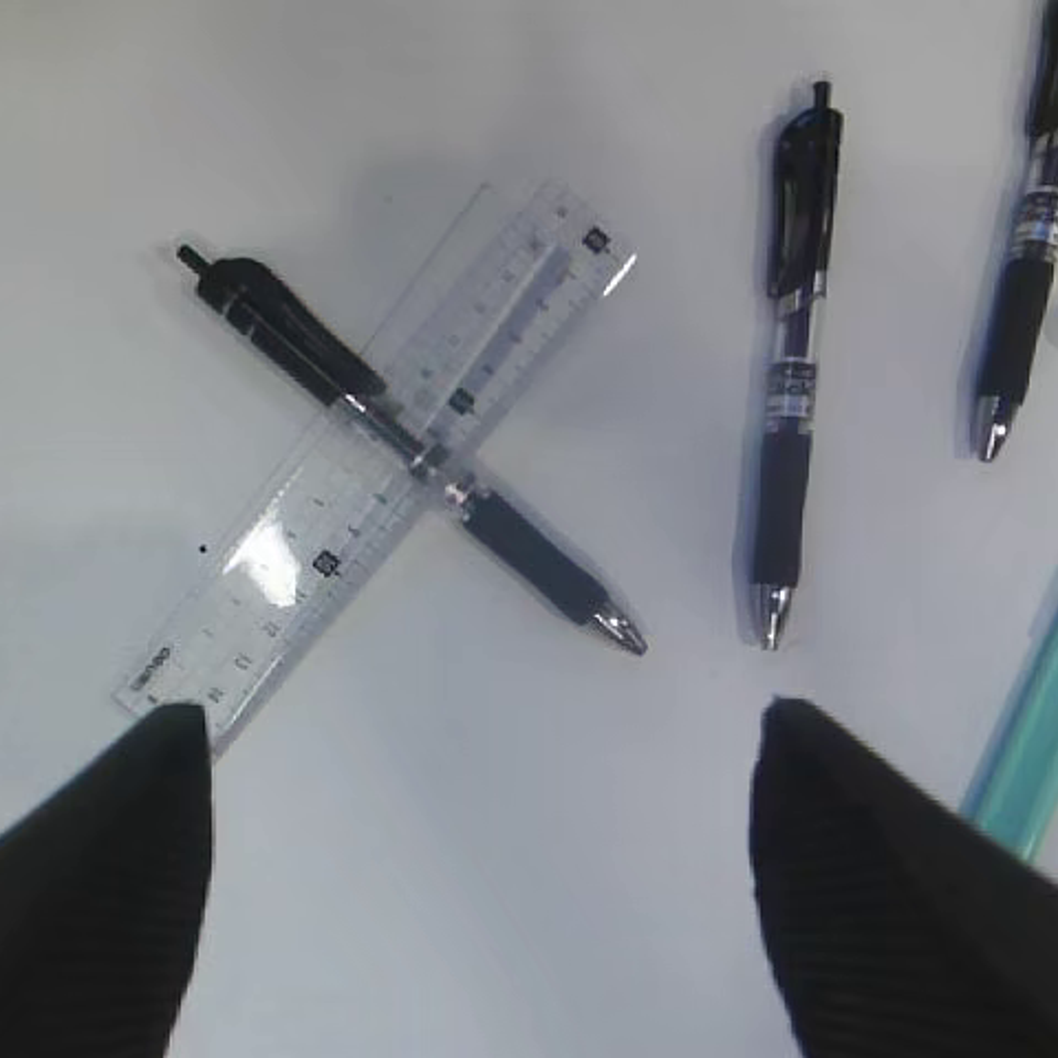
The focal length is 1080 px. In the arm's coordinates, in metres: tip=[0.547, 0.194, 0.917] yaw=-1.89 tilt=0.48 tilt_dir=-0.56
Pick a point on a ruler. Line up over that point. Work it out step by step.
Ruler: at (342, 501)
Going straight down, the gripper lands at: (403, 679)
Error right in the image ≈ -0.015 m
Error up in the image ≈ 0.042 m
Image right, in the arm's axes = (cos(yaw), sin(yaw)) = (cos(-1.89), sin(-1.89)) = (-0.314, -0.949)
Image up, in the arm's axes = (-sin(yaw), cos(yaw)) = (0.949, -0.314)
Move = error right * image right + error up * image up = -0.015 * (-0.314, -0.949) + 0.042 * (0.949, -0.314) = (0.045, 0.001) m
New position = tip + move = (0.547, 0.194) + (0.045, 0.001) = (0.592, 0.195) m
Distance to move = sqrt(0.045^2 + 0.001^2) = 0.045 m
Lined up before moving (within 0.02 m)? 0.045 >= 0.02, so no
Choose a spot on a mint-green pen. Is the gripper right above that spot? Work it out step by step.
Mint-green pen: at (1015, 803)
Going straight down, the gripper lands at: (403, 679)
Error right in the image ≈ 0.152 m
Error up in the image ≈ -0.030 m
Image right, in the arm's axes = (cos(yaw), sin(yaw)) = (cos(-1.89), sin(-1.89)) = (-0.314, -0.949)
Image up, in the arm's axes = (-sin(yaw), cos(yaw)) = (0.949, -0.314)
Move = error right * image right + error up * image up = 0.152 * (-0.314, -0.949) + (-0.030) * (0.949, -0.314) = (-0.076, -0.135) m
New position = tip + move = (0.547, 0.194) + (-0.076, -0.135) = (0.471, 0.059) m
Distance to move = sqrt((-0.076)^2 + (-0.135)^2) = 0.155 m
Lined up (within 0.02 m)? 0.155 >= 0.02, so no
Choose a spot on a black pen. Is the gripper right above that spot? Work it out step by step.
Black pen: at (807, 148)
Going straight down, the gripper lands at: (403, 679)
Error right in the image ≈ 0.102 m
Error up in the image ≈ 0.135 m
Image right, in the arm's axes = (cos(yaw), sin(yaw)) = (cos(-1.89), sin(-1.89)) = (-0.314, -0.949)
Image up, in the arm's axes = (-sin(yaw), cos(yaw)) = (0.949, -0.314)
Move = error right * image right + error up * image up = 0.102 * (-0.314, -0.949) + 0.135 * (0.949, -0.314) = (0.096, -0.139) m
New position = tip + move = (0.547, 0.194) + (0.096, -0.139) = (0.643, 0.055) m
Distance to move = sqrt(0.096^2 + (-0.139)^2) = 0.169 m
Lined up (within 0.02 m)? 0.169 >= 0.02, so no
